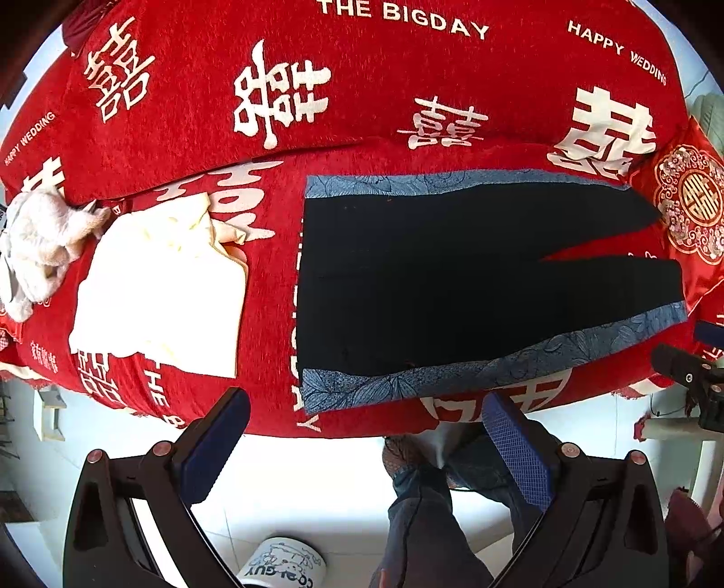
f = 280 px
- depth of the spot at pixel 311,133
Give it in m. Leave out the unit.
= 0.445
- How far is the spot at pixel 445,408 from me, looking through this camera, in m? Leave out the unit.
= 0.372
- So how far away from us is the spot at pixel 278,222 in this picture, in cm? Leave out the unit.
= 41.8
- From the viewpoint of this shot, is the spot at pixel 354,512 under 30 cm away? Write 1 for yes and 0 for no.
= 0
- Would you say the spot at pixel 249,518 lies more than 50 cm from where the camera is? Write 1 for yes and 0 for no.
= 1
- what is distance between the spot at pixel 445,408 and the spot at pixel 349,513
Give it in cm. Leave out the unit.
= 64.0
